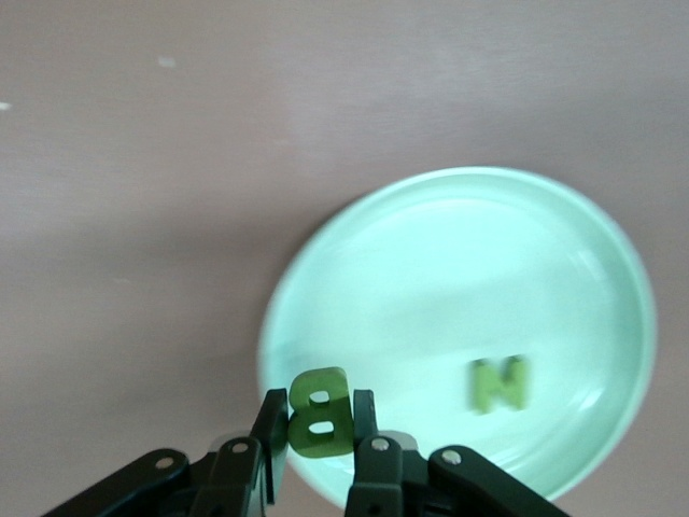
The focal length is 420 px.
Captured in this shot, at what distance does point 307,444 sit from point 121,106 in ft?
0.57

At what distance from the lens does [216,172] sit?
0.21 m

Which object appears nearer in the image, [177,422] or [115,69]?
[115,69]

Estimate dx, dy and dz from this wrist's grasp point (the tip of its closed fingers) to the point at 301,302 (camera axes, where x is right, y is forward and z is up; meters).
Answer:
(-0.012, 0.045, 0.039)

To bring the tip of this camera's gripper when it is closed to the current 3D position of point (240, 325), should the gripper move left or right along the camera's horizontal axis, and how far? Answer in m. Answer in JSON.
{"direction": "left", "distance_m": 0.046}

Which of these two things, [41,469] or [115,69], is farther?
[41,469]

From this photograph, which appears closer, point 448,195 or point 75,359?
point 448,195

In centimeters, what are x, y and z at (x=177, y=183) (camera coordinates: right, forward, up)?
(-8.4, 20.6, 3.8)

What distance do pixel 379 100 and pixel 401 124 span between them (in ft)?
0.05

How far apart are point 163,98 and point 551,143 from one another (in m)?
0.19

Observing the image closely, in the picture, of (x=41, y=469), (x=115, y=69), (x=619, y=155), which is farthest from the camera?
(x=41, y=469)

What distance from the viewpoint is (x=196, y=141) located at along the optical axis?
0.20 meters

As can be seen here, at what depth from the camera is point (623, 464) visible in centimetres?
25.5

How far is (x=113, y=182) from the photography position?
0.20 metres

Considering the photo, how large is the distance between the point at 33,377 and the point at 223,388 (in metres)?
0.10

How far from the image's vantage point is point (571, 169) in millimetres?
214

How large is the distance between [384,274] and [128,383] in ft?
0.50

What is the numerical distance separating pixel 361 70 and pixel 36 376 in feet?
0.77

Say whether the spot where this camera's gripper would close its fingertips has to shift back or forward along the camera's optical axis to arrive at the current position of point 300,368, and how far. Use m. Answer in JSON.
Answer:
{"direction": "forward", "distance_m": 0.054}

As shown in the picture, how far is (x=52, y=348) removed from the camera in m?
0.22

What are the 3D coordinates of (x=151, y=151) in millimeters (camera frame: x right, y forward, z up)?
(-95, 202, 53)

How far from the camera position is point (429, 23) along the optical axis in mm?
196

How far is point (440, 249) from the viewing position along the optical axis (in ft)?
0.70

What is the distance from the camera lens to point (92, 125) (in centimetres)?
19.8

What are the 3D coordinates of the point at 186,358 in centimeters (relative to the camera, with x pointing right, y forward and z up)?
(-8.7, 22.5, -5.3)

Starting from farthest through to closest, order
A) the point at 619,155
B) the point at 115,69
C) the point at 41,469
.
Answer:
1. the point at 41,469
2. the point at 619,155
3. the point at 115,69

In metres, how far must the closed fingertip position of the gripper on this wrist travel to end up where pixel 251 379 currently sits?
0.08
